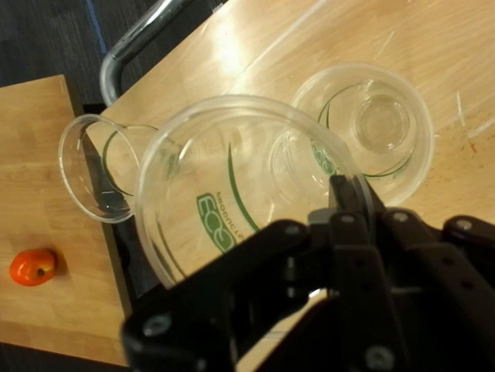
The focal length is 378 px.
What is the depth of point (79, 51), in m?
1.623
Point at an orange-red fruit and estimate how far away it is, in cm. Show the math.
Pixel: (33, 267)
Edge pixels: (32, 249), (36, 286)
Size in the image = √((36 - 32)² + (286 - 249)²) = 37 px
Real size ≈ 7.3 cm
Depth = focal length · real size / size in the image = 378 · 7.3 / 37 = 74.6 cm
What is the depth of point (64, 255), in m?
0.792
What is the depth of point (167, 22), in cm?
42.8
